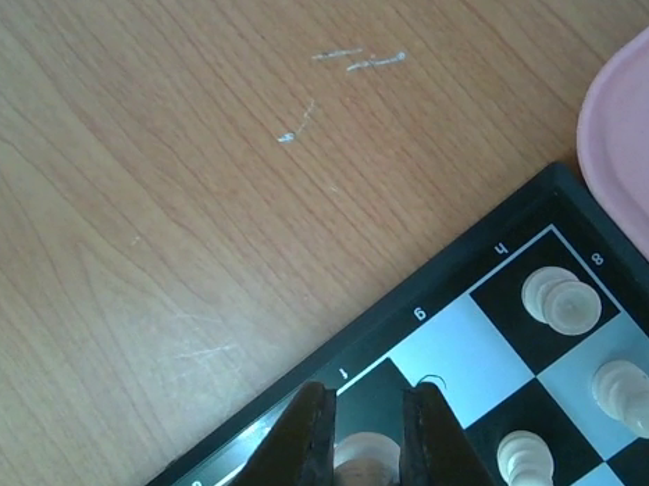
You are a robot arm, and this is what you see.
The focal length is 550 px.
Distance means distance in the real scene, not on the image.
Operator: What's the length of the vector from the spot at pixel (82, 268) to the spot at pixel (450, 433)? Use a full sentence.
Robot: The spot at pixel (82, 268) and the spot at pixel (450, 433) sit about 7.2 in from each other.
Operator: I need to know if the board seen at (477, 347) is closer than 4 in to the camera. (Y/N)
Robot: N
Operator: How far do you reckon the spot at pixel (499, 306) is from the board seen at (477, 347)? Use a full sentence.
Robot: Taking depth into account, the spot at pixel (499, 306) and the board seen at (477, 347) are 0.6 in apart.
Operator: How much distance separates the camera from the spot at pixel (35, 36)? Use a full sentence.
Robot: In this image, the depth of the spot at pixel (35, 36) is roughly 8.6 in.
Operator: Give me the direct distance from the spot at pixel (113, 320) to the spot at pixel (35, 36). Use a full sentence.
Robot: Taking depth into account, the spot at pixel (113, 320) and the spot at pixel (35, 36) are 4.5 in apart.
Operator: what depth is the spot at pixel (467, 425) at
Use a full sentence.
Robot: The spot at pixel (467, 425) sits 6.5 in from the camera.
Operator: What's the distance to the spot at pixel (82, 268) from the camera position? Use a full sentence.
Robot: The estimated depth of the spot at pixel (82, 268) from the camera is 8.5 in.
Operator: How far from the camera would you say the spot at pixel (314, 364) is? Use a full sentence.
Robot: In camera coordinates, the spot at pixel (314, 364) has a depth of 7.0 in.
